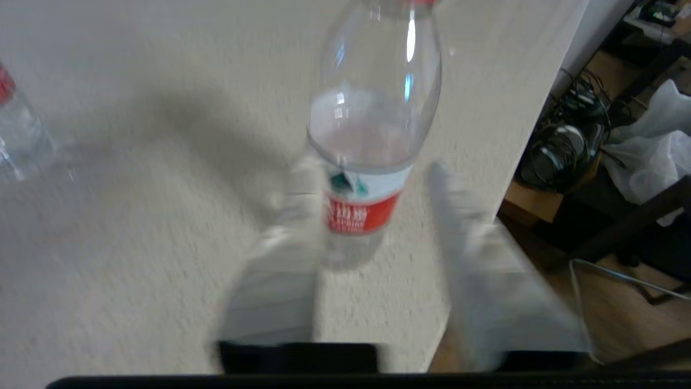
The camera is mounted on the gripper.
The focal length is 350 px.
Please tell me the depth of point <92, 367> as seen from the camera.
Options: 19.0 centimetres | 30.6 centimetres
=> 19.0 centimetres
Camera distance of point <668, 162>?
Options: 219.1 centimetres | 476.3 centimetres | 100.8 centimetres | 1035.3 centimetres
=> 100.8 centimetres
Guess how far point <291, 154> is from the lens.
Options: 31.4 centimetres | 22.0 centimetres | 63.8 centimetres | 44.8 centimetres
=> 31.4 centimetres
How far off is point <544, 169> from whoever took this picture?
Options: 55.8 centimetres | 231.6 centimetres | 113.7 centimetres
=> 113.7 centimetres
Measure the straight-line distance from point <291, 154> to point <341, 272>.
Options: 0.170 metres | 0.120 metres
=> 0.120 metres
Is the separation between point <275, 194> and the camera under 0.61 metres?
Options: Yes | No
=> Yes
